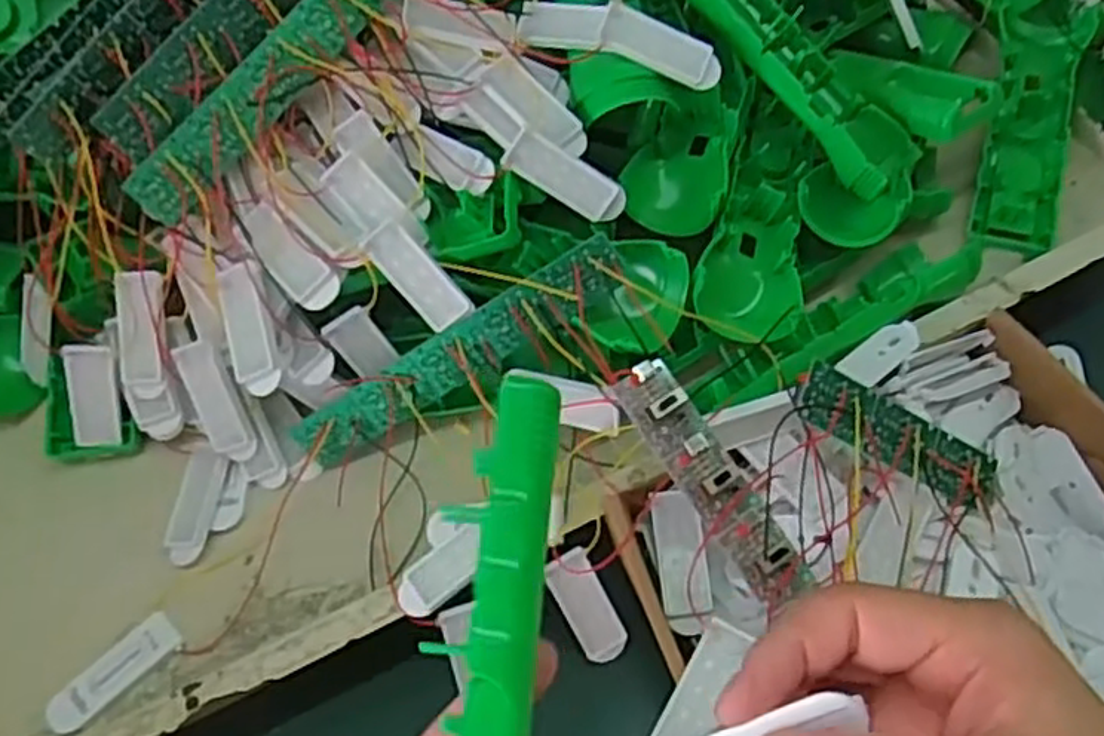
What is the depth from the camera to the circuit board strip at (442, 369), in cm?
40.7
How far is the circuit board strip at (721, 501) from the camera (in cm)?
35.5
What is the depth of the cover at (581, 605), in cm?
40.1
